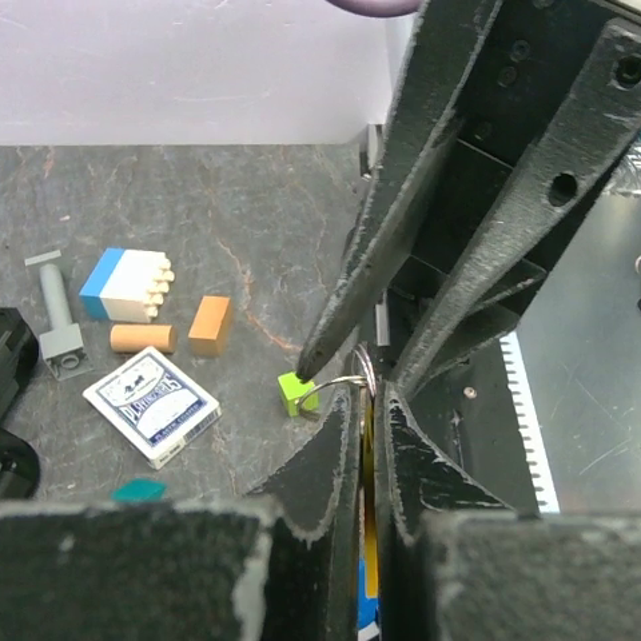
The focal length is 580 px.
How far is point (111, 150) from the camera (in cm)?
71.6
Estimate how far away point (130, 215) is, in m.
0.63
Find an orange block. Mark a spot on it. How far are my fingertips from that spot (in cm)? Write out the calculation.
Where the fingertips would meet: pixel (368, 394), depth ≈ 14.9 cm
Orange block: pixel (215, 310), depth ≈ 50.8 cm
Ahead = object depth − fingertip depth = 50.8 − 14.9 = 35.9 cm
Right of the fingertips ≈ -13.9 cm
Down from the fingertips ≈ -2.9 cm
Straight-line distance = √(ahead² + right² + down²) = √(35.9² + (-13.9)² + (-2.9)²) = 38.6 cm
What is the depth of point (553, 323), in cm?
54.3
